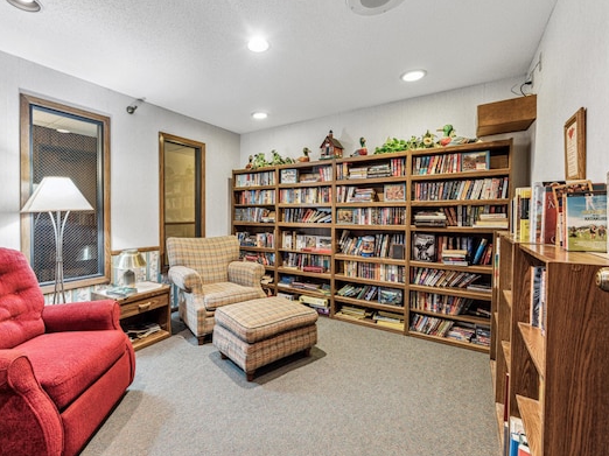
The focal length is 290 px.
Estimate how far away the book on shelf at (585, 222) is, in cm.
92.7
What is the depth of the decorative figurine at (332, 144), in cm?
337.5
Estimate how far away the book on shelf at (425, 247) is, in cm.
283.4
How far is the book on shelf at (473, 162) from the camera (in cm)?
258.6
